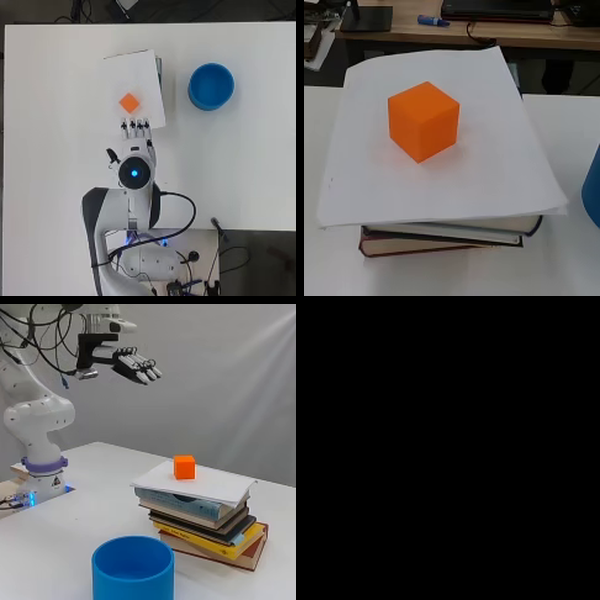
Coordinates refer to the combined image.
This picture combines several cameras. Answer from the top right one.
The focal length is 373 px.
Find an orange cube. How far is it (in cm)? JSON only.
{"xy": [423, 121], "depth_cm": 33.7}
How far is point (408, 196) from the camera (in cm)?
33.5
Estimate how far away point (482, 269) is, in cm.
46.4
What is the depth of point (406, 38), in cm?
118.3
